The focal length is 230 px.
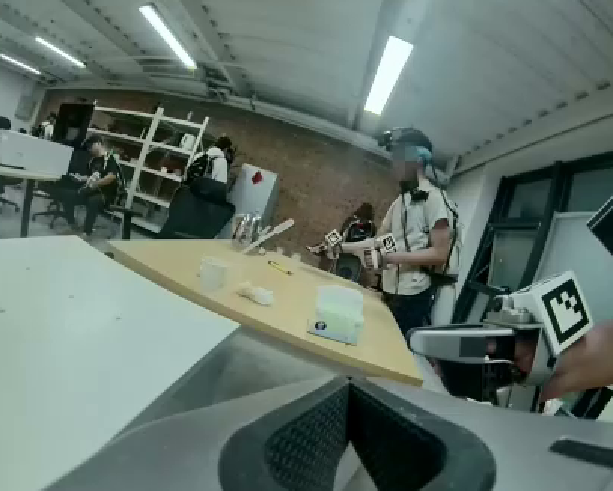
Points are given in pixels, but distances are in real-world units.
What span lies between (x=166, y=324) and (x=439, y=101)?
3156 mm

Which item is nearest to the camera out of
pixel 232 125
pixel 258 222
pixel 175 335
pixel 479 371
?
pixel 479 371

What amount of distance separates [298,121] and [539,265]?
3653 mm

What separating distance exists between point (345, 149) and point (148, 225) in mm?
3394

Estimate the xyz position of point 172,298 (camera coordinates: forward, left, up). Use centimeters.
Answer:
(45.0, 28.5, -10.6)

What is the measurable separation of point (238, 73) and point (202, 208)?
281.7 cm

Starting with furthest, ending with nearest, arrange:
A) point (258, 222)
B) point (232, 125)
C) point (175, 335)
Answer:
point (232, 125)
point (258, 222)
point (175, 335)

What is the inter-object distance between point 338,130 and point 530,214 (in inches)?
112.39

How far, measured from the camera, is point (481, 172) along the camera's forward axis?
2.510 meters

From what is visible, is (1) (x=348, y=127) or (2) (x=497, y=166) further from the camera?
(1) (x=348, y=127)

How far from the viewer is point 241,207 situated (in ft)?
10.469

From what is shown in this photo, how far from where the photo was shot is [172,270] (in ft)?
2.006

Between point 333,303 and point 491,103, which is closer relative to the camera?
point 333,303

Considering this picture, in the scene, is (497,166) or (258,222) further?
(497,166)

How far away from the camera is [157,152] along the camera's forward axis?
3.599m

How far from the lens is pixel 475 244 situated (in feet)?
8.003

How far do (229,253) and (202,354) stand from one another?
714 mm

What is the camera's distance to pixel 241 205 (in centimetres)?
319.1

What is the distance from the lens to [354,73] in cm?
238.9

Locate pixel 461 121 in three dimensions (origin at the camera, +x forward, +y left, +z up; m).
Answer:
(2.303, -1.872, 1.630)

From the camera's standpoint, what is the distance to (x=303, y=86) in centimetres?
308.1

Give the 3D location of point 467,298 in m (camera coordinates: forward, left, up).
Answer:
(2.415, -2.050, -0.665)

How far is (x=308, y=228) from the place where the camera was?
12.435 ft
